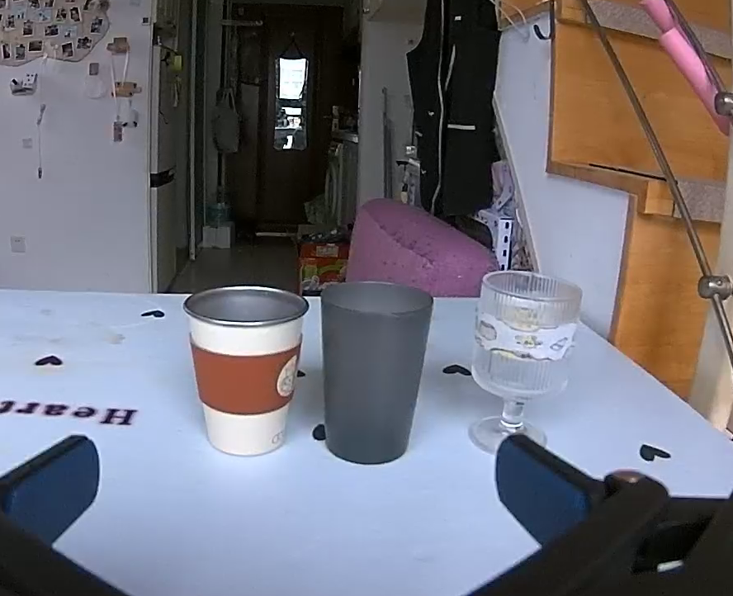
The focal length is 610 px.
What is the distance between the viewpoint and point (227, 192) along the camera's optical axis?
15.319 feet

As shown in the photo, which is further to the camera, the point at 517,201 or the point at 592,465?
the point at 517,201

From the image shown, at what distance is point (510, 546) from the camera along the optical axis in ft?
1.093

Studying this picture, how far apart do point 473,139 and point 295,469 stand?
0.883 m

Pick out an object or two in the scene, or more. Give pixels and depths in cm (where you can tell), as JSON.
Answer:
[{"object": "orange sleeve", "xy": [244, 368], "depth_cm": 38.7}, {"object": "stemmed glass", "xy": [521, 360]}, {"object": "grey tumbler", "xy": [374, 372], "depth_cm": 39.4}]

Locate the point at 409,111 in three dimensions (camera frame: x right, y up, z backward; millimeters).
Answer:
(203, 826, -2655)

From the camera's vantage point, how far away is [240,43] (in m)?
4.537

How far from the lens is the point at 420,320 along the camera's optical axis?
0.391 m

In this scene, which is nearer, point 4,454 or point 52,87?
point 4,454

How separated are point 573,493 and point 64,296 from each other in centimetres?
76.7

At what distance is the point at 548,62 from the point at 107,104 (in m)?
2.527

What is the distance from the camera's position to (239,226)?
4766 mm

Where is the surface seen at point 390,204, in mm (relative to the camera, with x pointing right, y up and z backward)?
(62, 239, -1566)

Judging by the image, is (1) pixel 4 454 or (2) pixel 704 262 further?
(2) pixel 704 262

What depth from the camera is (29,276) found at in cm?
291.1

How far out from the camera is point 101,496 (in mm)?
345

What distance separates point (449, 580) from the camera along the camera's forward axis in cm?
30.4

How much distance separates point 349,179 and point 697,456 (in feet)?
11.738
